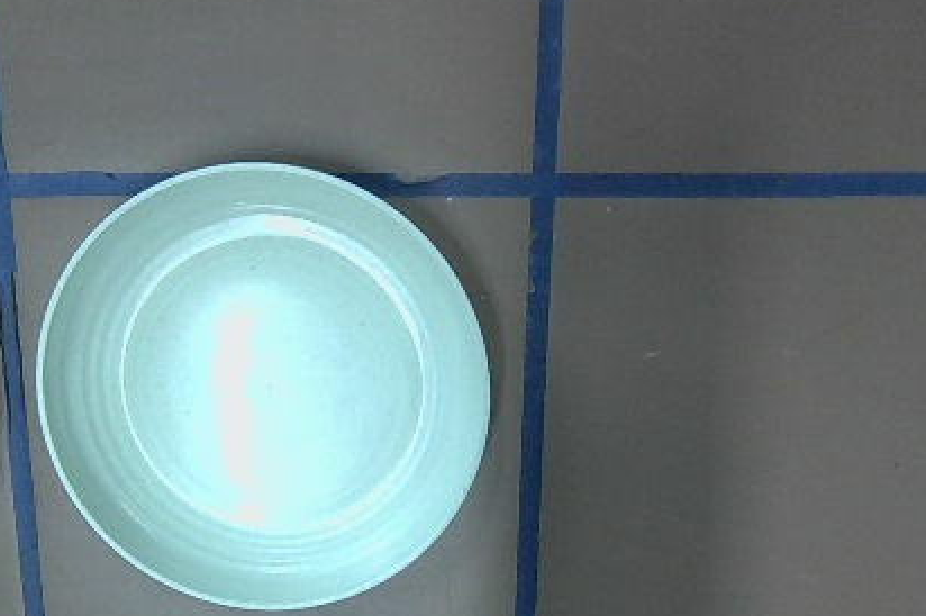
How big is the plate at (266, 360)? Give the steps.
Actual size ≈ 19.7 cm
Edges: (37, 385), (488, 385)
Size in pixels = 488 - 37 = 451 px
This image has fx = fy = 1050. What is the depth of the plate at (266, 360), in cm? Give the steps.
Depth = focal length × actual size / size in pixels = 1050 × 19.7 / 451 = 45.9 cm
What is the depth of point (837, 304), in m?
0.456
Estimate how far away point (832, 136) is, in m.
0.439
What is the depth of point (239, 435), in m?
0.479
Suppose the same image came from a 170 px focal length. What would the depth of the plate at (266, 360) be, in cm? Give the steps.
Depth = focal length × actual size / size in pixels = 170 × 19.7 / 451 = 7.4 cm
